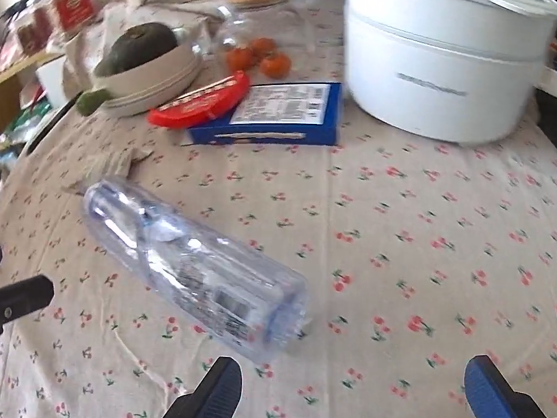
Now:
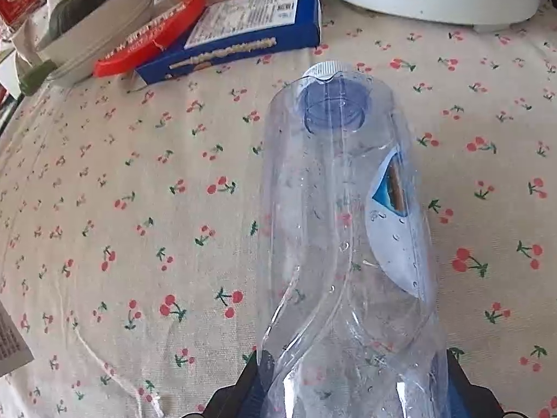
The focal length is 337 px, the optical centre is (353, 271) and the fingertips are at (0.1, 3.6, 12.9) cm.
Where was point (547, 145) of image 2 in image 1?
[494, 246]
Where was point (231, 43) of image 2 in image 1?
[268, 130]
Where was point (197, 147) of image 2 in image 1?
[234, 211]
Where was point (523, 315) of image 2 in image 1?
[453, 364]
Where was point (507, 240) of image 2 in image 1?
[448, 313]
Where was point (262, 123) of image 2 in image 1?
[286, 204]
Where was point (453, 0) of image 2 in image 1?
[444, 122]
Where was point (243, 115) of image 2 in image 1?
[272, 194]
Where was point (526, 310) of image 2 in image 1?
[456, 361]
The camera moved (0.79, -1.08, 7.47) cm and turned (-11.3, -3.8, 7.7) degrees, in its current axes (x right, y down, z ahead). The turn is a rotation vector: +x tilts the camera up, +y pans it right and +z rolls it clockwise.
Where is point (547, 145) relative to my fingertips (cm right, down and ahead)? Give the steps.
Match in image 1: (494, 246)
Lens distortion: too large to triangulate
Depth ≈ 17.4 cm
Right of the camera ≈ 12.1 cm
Down from the camera ≈ -7.8 cm
Offset = (right, down, depth) - fingertips = (12.1, -7.8, 17.4) - (0.1, 3.6, 12.9) = (12.0, -11.4, 4.5) cm
If I closed now, would that point be between the fingertips? no
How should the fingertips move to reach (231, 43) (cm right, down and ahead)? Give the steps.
Match in image 1: (268, 130)
Lens distortion: too large to triangulate
Depth ≈ 20.1 cm
Right of the camera ≈ -9.4 cm
Down from the camera ≈ -17.4 cm
Offset = (right, down, depth) - fingertips = (-9.4, -17.4, 20.1) - (0.1, 3.6, 12.9) = (-9.5, -21.0, 7.2) cm
If I closed now, would that point be between the fingertips? no
